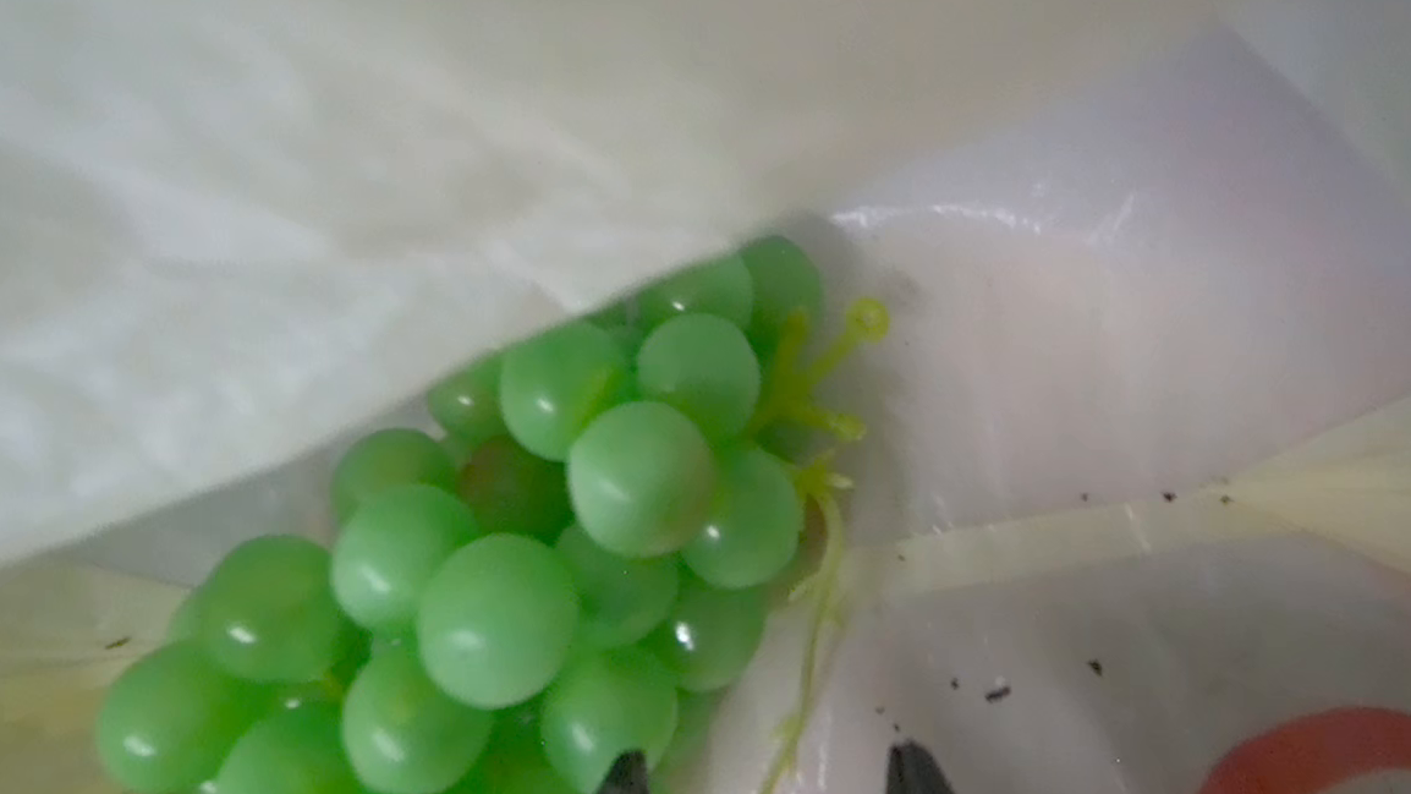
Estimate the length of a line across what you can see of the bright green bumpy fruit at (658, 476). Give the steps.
Real size ≈ 1.9 cm
Edges: (571, 497), (713, 463)
Size in pixels = sqrt((713 - 571)^2 + (497 - 463)^2) = 146 px
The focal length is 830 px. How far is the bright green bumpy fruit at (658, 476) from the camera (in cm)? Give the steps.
Distance = focal length * real size / size in pixels = 830 * 1.9 / 146 = 10.8 cm
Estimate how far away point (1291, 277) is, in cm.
14.3
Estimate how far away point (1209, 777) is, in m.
0.124
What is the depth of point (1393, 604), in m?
0.126
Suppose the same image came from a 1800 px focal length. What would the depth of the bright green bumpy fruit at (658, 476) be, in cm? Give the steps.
Distance = focal length * real size / size in pixels = 1800 * 1.9 / 146 = 23.4 cm
